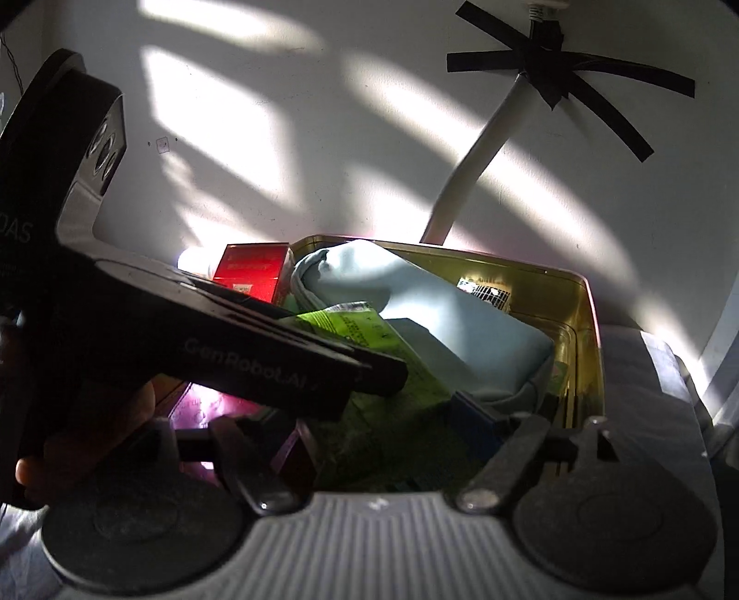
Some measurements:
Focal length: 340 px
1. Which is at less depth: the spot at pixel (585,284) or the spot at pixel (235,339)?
the spot at pixel (235,339)
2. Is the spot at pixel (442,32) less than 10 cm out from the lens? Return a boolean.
false
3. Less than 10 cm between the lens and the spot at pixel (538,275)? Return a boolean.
false
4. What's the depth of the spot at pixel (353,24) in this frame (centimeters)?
23.6 cm
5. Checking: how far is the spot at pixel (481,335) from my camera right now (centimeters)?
21.2 cm
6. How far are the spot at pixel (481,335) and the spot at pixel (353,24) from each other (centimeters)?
30.3 cm
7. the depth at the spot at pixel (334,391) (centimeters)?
10.2 cm
